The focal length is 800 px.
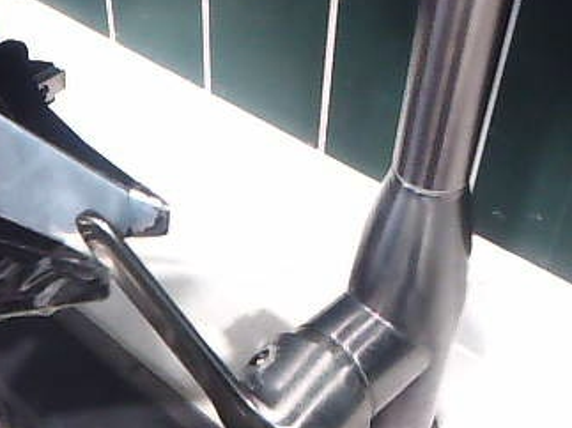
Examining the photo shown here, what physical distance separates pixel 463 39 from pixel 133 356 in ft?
0.753

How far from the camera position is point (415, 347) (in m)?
0.283

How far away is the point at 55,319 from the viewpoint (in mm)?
381

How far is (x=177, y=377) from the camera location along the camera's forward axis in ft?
1.196

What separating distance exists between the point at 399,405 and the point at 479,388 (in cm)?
7.9

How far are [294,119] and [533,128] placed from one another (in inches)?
4.76

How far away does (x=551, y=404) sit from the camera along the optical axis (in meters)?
0.363

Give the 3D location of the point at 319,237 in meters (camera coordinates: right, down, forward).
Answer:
(0.016, 0.012, 0.394)

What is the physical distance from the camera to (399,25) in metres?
0.314

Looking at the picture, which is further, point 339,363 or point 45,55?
point 45,55

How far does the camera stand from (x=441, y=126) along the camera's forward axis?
23.1cm

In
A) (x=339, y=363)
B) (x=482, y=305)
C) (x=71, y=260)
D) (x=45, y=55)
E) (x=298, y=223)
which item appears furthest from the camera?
(x=45, y=55)

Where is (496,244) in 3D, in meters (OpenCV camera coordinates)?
(0.087, 0.013, 0.341)

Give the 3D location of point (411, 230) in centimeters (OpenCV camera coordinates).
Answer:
(4.0, 0.5, 25.9)

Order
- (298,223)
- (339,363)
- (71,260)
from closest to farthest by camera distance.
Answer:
(71,260) → (339,363) → (298,223)

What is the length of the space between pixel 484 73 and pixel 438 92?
0.013 m

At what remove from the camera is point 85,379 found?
14.01 inches

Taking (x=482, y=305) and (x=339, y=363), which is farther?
(x=482, y=305)

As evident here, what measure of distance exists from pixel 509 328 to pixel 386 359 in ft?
0.332

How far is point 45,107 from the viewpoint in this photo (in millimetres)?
255

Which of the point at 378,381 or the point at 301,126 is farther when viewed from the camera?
the point at 301,126

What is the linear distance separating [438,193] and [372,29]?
101 mm

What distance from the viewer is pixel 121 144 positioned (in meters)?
0.478
